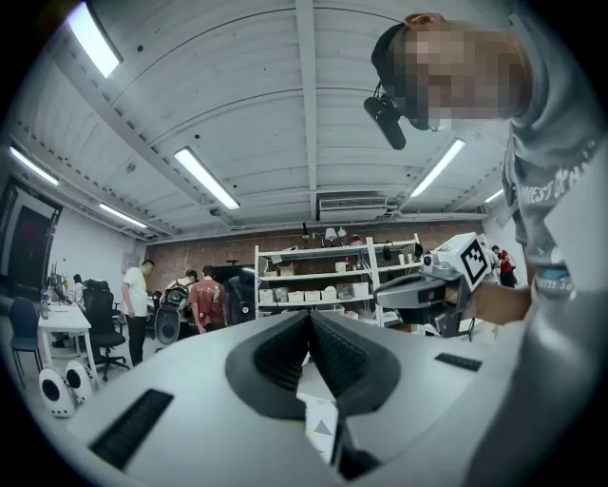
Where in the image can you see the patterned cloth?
(322, 419)

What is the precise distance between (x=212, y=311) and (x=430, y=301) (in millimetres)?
2217

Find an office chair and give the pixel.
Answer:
(100,319)

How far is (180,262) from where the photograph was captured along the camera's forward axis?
312.3cm

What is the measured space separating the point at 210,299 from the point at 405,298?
216.0 centimetres

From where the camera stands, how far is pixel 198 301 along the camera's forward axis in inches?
60.01

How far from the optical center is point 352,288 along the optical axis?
2222 millimetres

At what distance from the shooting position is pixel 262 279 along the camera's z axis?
93.44 inches

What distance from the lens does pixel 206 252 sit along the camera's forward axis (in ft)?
10.42

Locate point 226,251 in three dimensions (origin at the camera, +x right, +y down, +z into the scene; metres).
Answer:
(-1.885, 0.173, 3.160)

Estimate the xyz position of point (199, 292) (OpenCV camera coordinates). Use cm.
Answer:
(-139.4, 62.9, 157.0)

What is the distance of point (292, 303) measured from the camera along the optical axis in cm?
220.4

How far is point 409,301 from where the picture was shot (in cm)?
17.7

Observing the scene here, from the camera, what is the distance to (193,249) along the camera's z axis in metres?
3.21
